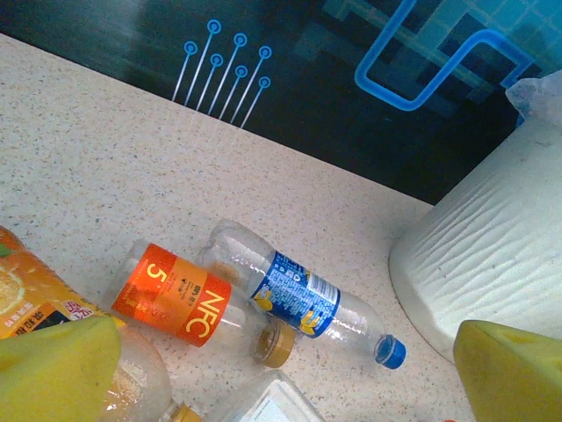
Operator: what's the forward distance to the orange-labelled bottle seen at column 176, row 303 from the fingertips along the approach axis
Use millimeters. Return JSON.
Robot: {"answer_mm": 126}
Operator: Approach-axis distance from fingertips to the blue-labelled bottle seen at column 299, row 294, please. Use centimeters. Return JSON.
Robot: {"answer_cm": 18.0}
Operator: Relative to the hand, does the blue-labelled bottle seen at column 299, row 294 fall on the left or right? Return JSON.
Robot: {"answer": "right"}
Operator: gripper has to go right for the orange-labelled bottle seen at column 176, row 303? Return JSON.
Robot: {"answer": false}
